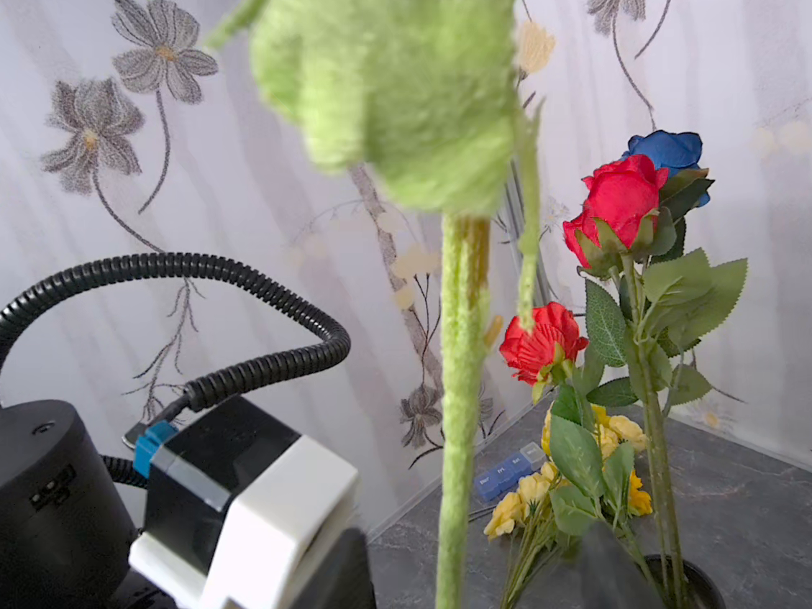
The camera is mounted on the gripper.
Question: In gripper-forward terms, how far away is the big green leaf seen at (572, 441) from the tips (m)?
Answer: Approx. 0.226 metres.

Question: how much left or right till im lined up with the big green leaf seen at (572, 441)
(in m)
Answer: For the big green leaf seen at (572, 441): 0.082 metres to the right.

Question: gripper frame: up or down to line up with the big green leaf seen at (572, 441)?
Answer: In the gripper's frame, the vertical direction toward the big green leaf seen at (572, 441) is down.

